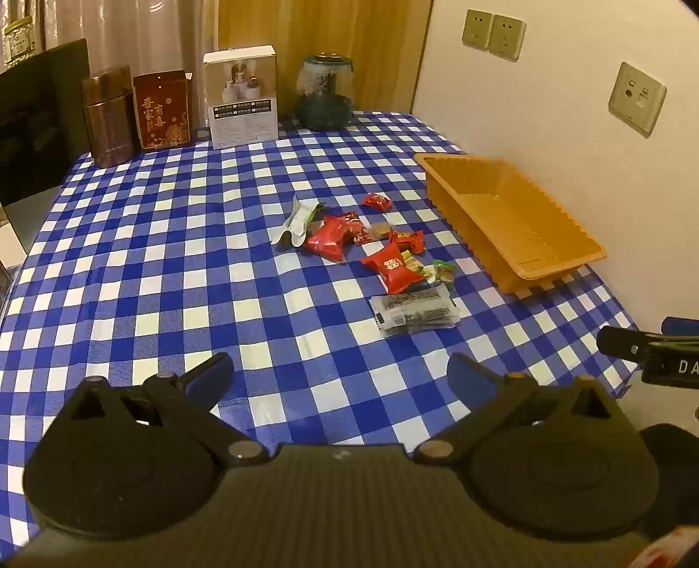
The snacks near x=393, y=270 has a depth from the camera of 34.3 centimeters.
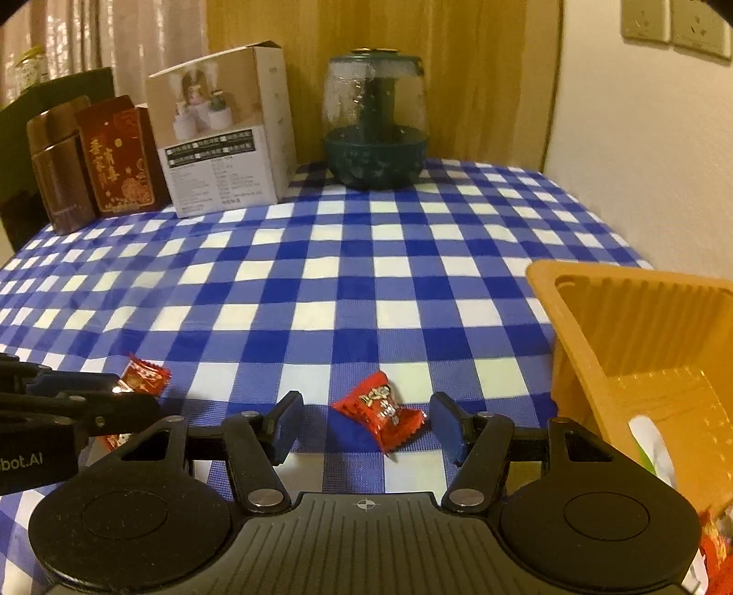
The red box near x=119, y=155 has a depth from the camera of 31.9 centimeters.
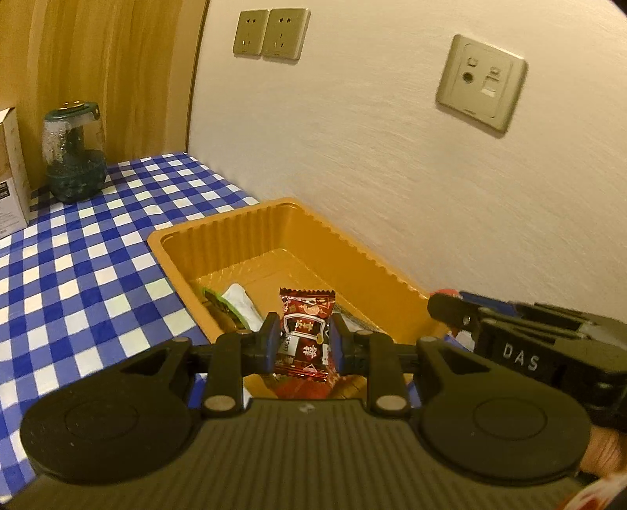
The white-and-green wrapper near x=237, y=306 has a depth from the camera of 28.4 centimeters.
